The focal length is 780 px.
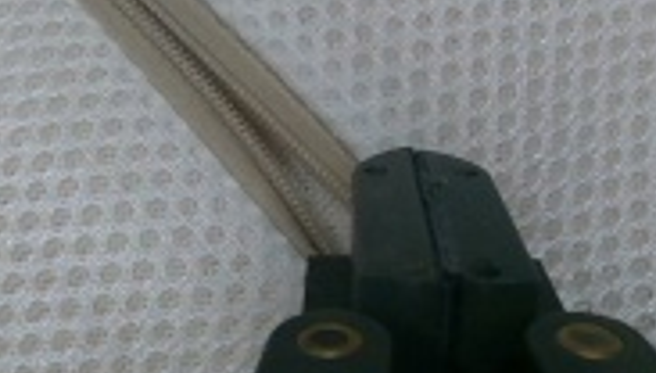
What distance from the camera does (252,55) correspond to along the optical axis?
11.7 cm

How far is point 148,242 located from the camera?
114 millimetres

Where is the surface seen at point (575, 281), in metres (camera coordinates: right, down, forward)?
(0.032, 0.012, 0.101)

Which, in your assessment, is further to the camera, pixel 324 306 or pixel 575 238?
pixel 575 238

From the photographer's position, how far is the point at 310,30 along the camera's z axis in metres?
0.118

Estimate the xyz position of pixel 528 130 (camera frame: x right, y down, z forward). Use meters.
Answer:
(0.030, -0.008, 0.115)

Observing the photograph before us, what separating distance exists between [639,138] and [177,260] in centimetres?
7.0

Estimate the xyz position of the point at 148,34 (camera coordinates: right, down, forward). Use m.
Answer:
(-0.028, -0.024, 0.120)

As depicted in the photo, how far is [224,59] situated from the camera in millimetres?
118

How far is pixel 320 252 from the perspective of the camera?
97mm

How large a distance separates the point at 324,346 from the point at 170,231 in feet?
0.161

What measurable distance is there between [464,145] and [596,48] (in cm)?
2.6

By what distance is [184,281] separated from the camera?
0.113 metres

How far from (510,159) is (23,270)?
7.3 cm

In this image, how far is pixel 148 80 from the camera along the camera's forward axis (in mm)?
119

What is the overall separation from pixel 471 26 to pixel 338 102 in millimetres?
23

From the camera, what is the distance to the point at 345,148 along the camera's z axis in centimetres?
11.0

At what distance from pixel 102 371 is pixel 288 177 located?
38 millimetres

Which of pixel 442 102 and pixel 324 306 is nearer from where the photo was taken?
pixel 324 306

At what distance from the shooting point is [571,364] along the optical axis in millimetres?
68
